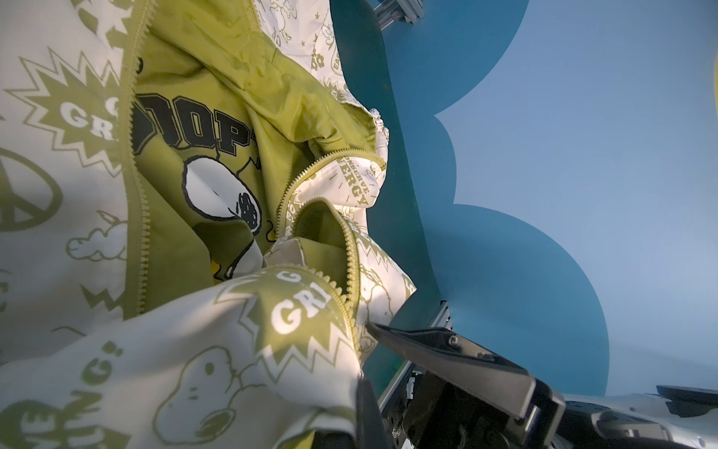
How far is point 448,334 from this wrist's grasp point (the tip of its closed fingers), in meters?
0.097

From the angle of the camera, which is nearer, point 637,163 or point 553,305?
point 637,163

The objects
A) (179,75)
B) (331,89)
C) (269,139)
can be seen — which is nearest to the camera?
(179,75)

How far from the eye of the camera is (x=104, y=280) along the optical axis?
0.124 m

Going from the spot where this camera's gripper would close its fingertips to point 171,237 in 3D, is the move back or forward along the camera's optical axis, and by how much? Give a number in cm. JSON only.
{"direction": "forward", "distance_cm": 5.8}

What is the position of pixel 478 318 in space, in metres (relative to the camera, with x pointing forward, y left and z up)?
(0.664, -0.332, -0.177)

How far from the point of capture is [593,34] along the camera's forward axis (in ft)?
1.441

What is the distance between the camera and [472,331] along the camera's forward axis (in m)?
0.680

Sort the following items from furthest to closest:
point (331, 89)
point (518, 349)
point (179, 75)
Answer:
point (518, 349)
point (331, 89)
point (179, 75)

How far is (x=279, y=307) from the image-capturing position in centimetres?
8.6

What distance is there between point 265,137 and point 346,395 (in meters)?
0.249

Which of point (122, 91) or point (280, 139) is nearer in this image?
point (122, 91)

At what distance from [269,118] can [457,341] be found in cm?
26.1

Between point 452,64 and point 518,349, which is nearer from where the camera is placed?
point 452,64

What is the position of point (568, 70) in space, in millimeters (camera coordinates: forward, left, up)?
(465, -399, 305)

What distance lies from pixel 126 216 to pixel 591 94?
0.684m

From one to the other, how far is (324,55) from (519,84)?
403mm

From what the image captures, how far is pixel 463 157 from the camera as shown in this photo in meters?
0.589

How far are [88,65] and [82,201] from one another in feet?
0.201

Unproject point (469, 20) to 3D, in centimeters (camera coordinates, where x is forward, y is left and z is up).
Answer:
(52.5, -24.3, 44.1)

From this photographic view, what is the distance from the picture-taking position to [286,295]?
0.091 metres

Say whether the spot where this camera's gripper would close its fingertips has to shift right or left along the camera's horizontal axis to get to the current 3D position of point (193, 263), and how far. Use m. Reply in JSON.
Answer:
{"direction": "left", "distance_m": 0.102}

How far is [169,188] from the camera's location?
0.164 metres

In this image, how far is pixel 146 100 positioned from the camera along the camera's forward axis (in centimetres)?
19.4

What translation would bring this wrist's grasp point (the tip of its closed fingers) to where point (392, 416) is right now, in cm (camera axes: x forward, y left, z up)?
(32.6, -6.8, -21.2)

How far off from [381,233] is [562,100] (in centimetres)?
41.7

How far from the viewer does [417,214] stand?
0.646m
